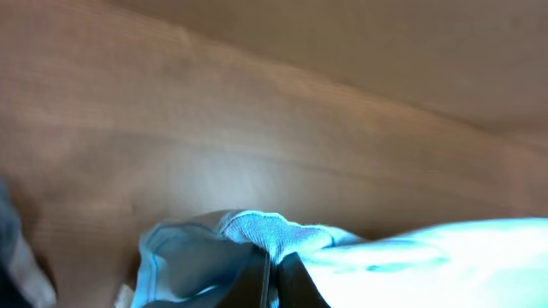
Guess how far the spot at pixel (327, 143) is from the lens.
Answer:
around 0.456m
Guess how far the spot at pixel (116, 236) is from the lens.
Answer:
around 0.314m
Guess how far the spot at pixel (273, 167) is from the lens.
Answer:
around 0.410m
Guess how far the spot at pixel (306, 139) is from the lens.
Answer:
around 0.442m
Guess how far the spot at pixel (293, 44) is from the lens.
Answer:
around 0.407m
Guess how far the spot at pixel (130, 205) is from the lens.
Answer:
around 0.326m
